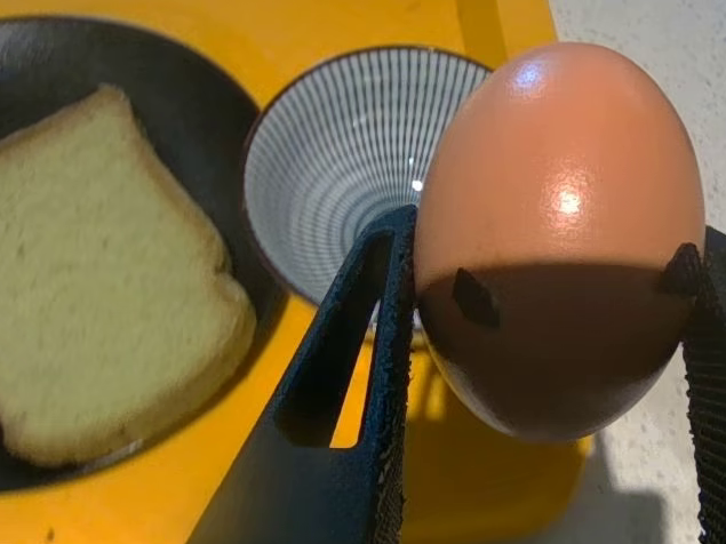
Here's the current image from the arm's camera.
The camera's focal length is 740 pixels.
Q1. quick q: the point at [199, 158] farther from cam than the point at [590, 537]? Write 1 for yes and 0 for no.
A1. 1

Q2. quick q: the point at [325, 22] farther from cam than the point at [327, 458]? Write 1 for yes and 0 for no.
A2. 1

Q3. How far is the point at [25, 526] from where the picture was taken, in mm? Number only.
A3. 281

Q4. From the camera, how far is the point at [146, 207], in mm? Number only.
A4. 303

